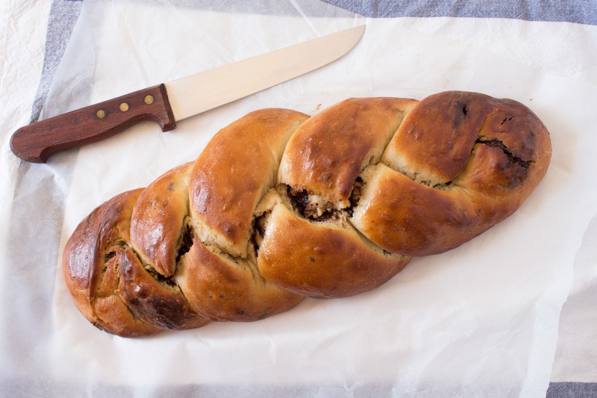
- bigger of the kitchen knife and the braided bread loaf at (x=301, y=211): the braided bread loaf
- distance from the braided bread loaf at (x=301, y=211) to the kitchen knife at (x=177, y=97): 150 millimeters
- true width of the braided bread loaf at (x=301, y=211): 129 millimeters
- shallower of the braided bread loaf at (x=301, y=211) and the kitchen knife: the braided bread loaf
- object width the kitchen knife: 29 millimeters
